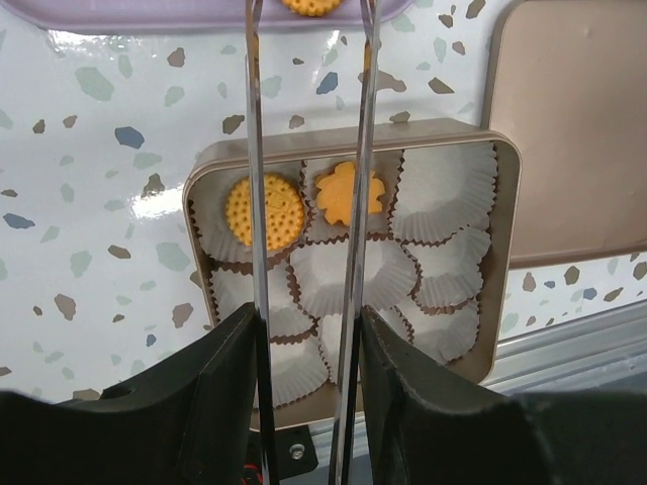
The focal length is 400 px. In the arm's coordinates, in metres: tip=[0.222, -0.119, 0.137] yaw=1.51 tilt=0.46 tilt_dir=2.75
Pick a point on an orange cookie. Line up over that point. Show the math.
Orange cookie: pixel (284, 207)
Where the gripper would land: (287, 221)
Error right in the image ≈ -0.002 m
Error up in the image ≈ 0.009 m
Image right, in the arm's axes = (cos(yaw), sin(yaw)) = (cos(1.51), sin(1.51)) = (0.061, 0.998)
Image up, in the arm's axes = (-sin(yaw), cos(yaw)) = (-0.998, 0.061)
Move = error right · image right + error up · image up = -0.002 · (0.061, 0.998) + 0.009 · (-0.998, 0.061) = (-0.009, -0.001) m
New position = tip + move = (0.222, -0.119) + (-0.009, -0.001) = (0.213, -0.120) m
Distance to move = √((-0.009)² + (-0.001)²) = 0.009 m
Lined up to begin with (within 0.02 m)? 0.009 < 0.02, so yes
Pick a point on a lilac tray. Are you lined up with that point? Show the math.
Lilac tray: pixel (106, 17)
Where the gripper would land: (287, 221)
Error right in the image ≈ -0.088 m
Error up in the image ≈ 0.109 m
Image right, in the arm's axes = (cos(yaw), sin(yaw)) = (cos(1.51), sin(1.51)) = (0.061, 0.998)
Image up, in the arm's axes = (-sin(yaw), cos(yaw)) = (-0.998, 0.061)
Move = error right · image right + error up · image up = -0.088 · (0.061, 0.998) + 0.109 · (-0.998, 0.061) = (-0.114, -0.081) m
New position = tip + move = (0.222, -0.119) + (-0.114, -0.081) = (0.108, -0.200) m
Distance to move = √((-0.114)² + (-0.081)²) = 0.140 m
Lined up (within 0.02 m)? 0.140 ≥ 0.02, so no
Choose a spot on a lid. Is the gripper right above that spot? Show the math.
Lid: pixel (567, 95)
Where the gripper would land: (287, 221)
Error right in the image ≈ 0.195 m
Error up in the image ≈ 0.072 m
Image right, in the arm's axes = (cos(yaw), sin(yaw)) = (cos(1.51), sin(1.51)) = (0.061, 0.998)
Image up, in the arm's axes = (-sin(yaw), cos(yaw)) = (-0.998, 0.061)
Move = error right · image right + error up · image up = 0.195 · (0.061, 0.998) + 0.072 · (-0.998, 0.061) = (-0.060, 0.199) m
New position = tip + move = (0.222, -0.119) + (-0.060, 0.199) = (0.162, 0.080) m
Distance to move = √((-0.060)² + 0.199²) = 0.208 m
Lined up (within 0.02 m)? 0.208 ≥ 0.02, so no
